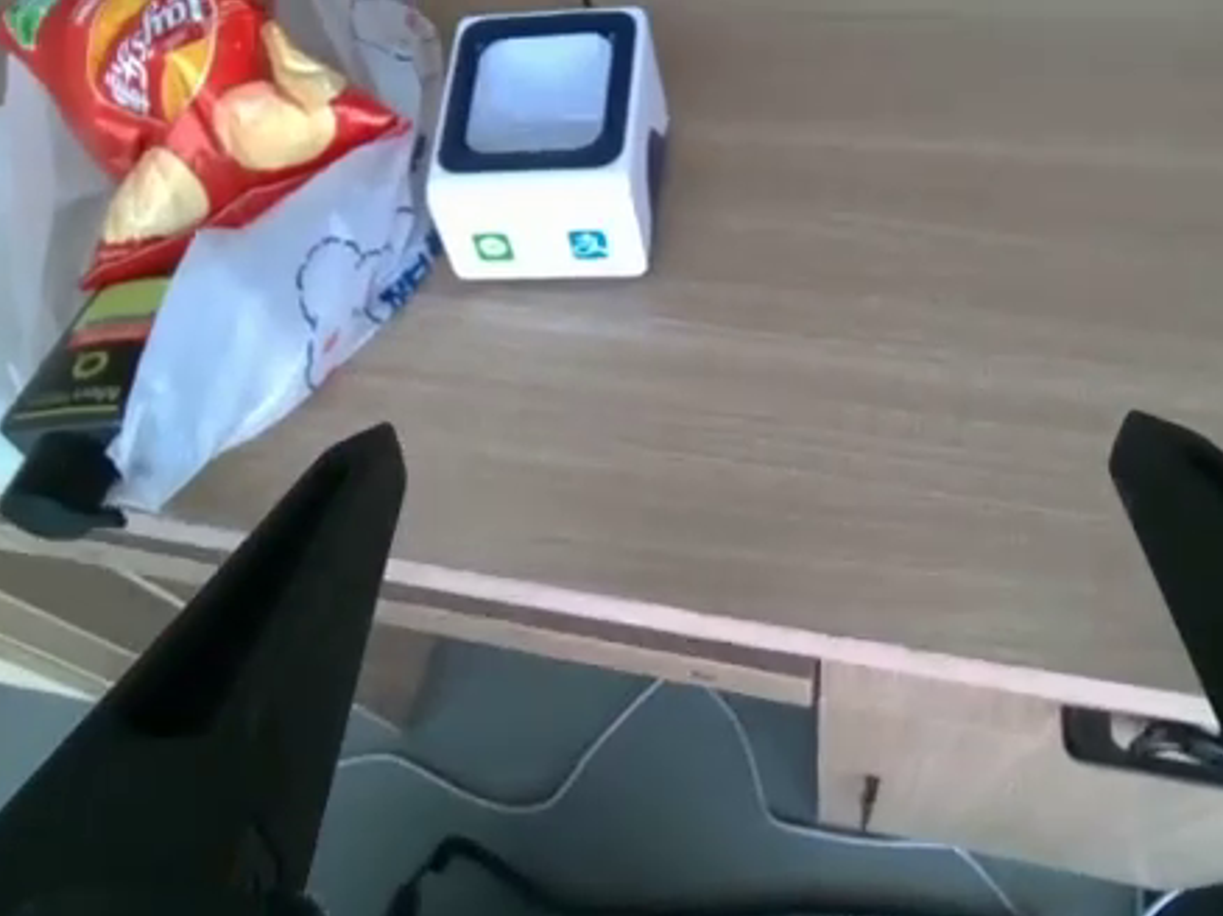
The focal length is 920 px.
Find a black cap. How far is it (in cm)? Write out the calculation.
Location: (51, 501)
Opposite edges: (61, 434), (61, 537)
Size in the image = 537 − 434 = 103 px
Physical size ≈ 4.3 cm
Distance from the camera = focal length × physical size / size in the image = 920 × 4.3 / 103 = 38.4 cm
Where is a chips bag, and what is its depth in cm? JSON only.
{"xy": [213, 115], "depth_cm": 40.4}
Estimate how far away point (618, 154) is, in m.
0.400
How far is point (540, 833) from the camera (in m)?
1.000
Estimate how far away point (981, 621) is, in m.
0.354
